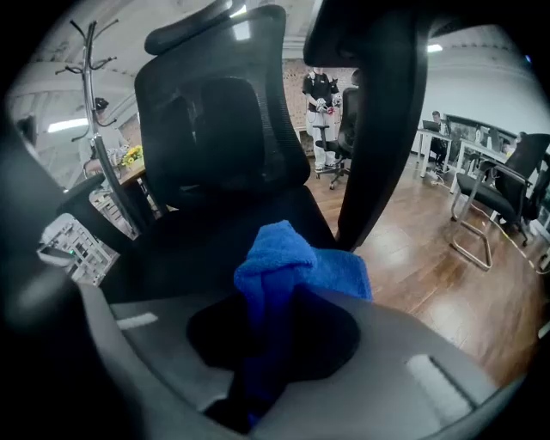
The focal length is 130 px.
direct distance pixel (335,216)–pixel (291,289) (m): 1.10
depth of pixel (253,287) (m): 0.08
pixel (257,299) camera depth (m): 0.08
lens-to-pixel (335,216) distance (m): 1.07
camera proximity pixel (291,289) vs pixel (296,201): pixel (291,289)
